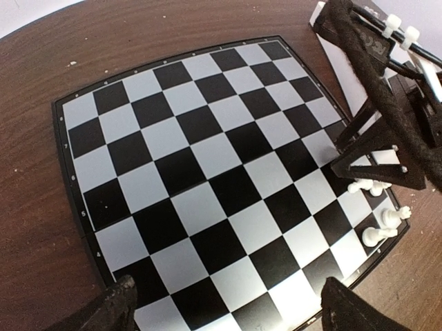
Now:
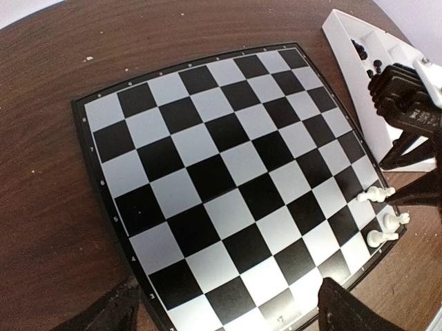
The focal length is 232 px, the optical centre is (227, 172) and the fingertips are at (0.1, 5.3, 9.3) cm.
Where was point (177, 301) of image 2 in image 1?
[141, 301]
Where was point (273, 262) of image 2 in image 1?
[249, 262]
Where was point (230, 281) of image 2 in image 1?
[199, 283]
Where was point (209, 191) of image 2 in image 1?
[177, 184]
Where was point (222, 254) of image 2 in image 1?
[189, 252]
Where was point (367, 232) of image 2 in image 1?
[362, 230]
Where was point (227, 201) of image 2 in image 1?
[196, 194]
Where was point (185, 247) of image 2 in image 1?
[150, 244]
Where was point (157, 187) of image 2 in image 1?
[124, 181]
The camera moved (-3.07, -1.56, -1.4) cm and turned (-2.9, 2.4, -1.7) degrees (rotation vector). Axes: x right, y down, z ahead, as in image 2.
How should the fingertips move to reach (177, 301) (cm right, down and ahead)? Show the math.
Match in image 1: (141, 301)
Lens distortion: too large to triangulate
Estimated depth ≈ 15.4 cm
Right of the camera ≈ -3.7 cm
Down from the camera ≈ 9.7 cm
From the fingertips = (right, down, depth) - fingertips = (-3.7, 9.7, 15.4) - (0.1, 5.3, 9.3) = (-3.8, 4.4, 6.1) cm
Between the fingers? no
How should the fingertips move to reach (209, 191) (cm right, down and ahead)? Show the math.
Match in image 1: (177, 184)
Lens distortion: small
Corrected for the turn = (177, 184) rotated by (2.9, -2.4, 1.7) degrees = (167, 171)
Shift in x = 167 - 209 = -42 px
Pixels from centre = 167 - 227 = -60 px
Depth = (focal length * move right - pixels from centre * move ahead) / shift = (232 * (-3.07) - (-60) * (-1.4)) / (-42) = (-712.24 - 84) / (-42) = -796.24 / (-42) = 19.0 cm
Right of the camera = (x - centre x) * depth / focal length = (209 - 227) * 19.0 / 232 = -1.5 cm
Down from the camera = (y - centre y) * depth / focal length = (191 - 172) * 19.0 / 232 = 1.6 cm
From the fingertips = (right, down, depth) - fingertips = (-1.5, 1.6, 19.0) - (0.1, 5.3, 9.3) = (-1.6, -3.7, 9.7) cm
Between the fingers? no
